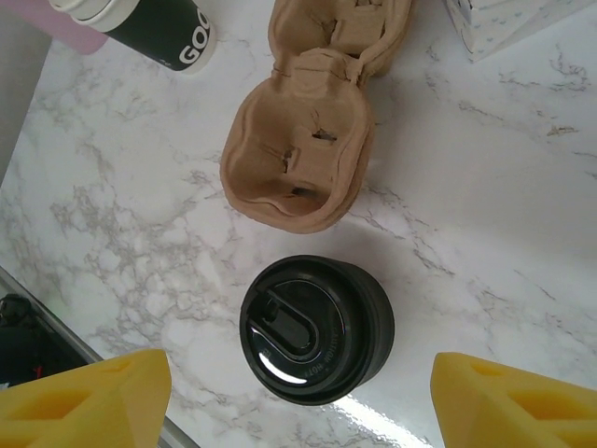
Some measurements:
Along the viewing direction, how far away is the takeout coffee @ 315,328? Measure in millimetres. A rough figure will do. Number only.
206
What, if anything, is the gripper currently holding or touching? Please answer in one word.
Nothing
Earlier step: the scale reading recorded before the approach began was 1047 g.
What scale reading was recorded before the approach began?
The recorded scale reading was 1047 g.
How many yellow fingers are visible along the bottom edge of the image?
There are two yellow fingers visible.
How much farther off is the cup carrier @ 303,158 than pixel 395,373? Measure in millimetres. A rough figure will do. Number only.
46
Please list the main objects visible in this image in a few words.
Black-lidded cup, pulp carrier, dark green cup, gripper fingers
